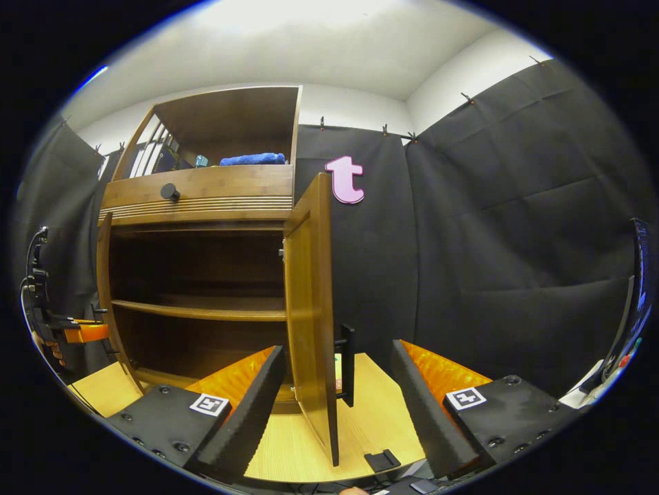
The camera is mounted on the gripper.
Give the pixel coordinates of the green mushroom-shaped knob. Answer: Green mushroom-shaped knob not visible.
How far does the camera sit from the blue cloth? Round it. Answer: 52 cm.
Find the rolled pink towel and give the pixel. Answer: Not visible.
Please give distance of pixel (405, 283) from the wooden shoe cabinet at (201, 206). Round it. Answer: 101 cm.
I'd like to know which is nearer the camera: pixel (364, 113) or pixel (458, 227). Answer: Pixel (458, 227).
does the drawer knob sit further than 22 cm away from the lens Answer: Yep.
